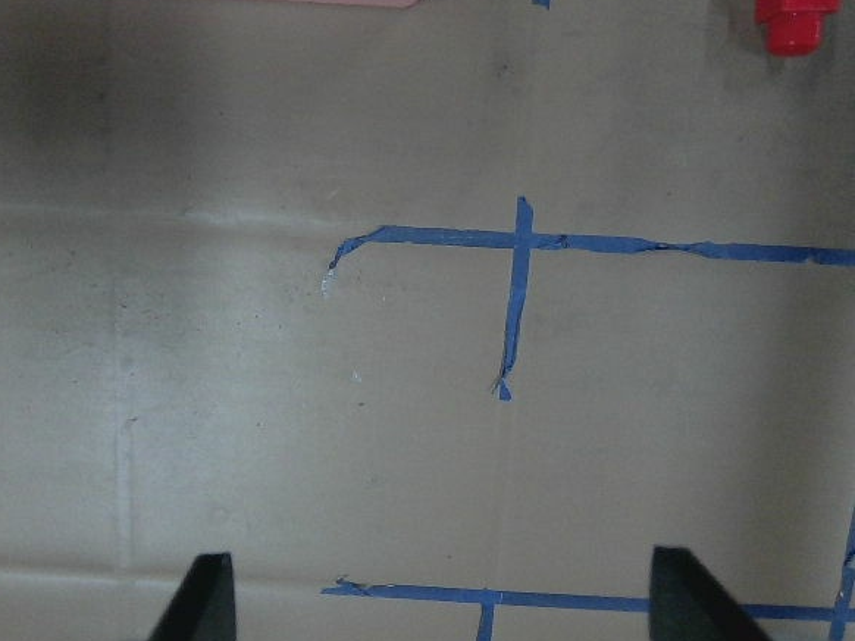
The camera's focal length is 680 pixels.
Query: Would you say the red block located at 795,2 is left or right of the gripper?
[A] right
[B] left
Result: A
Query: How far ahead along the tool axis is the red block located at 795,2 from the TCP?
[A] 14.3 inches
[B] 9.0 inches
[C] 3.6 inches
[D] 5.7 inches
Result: B
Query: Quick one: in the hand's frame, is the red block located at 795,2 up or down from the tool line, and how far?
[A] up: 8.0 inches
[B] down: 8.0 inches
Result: A
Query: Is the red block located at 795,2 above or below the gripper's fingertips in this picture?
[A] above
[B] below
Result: A
